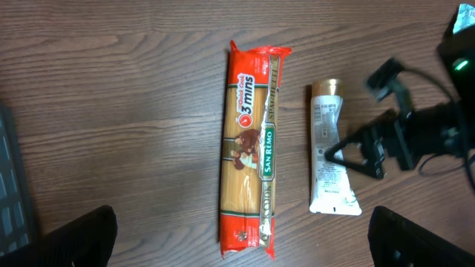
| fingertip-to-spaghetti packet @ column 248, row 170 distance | 24.0 centimeters |
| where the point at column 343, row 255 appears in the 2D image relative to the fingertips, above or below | below |
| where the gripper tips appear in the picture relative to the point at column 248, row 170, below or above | below |
